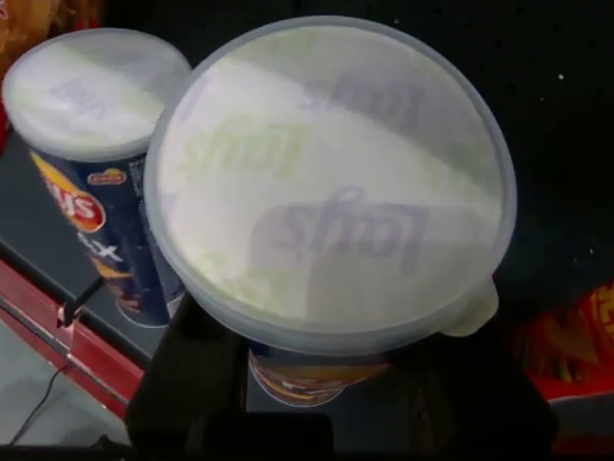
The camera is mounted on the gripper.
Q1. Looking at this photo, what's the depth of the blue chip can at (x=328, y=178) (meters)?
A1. 0.08 m

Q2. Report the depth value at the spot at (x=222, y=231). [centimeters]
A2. 7 cm

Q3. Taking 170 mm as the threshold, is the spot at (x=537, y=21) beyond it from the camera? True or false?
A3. True

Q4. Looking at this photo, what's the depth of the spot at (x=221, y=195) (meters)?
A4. 0.07 m

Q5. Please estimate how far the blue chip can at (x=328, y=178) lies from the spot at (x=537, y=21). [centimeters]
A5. 31 cm

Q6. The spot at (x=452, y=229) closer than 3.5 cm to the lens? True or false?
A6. False

